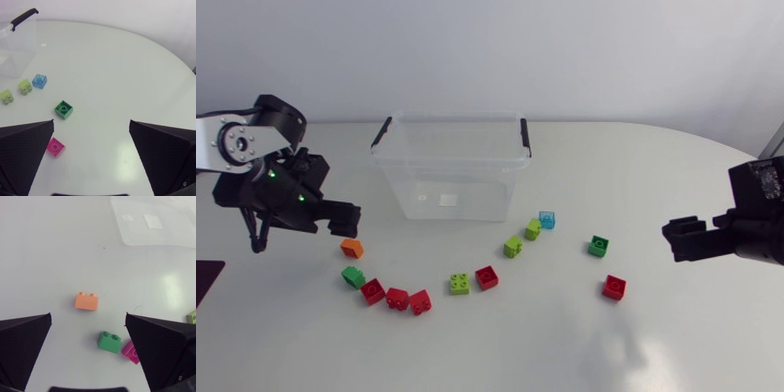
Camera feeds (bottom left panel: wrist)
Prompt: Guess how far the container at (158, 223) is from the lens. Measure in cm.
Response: 22.9cm

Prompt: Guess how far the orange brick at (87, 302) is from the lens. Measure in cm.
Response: 17.0cm

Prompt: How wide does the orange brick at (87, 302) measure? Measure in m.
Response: 0.020m

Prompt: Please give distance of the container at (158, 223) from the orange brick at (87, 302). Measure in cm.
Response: 24.4cm

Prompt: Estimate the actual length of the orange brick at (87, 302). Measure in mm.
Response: 31mm

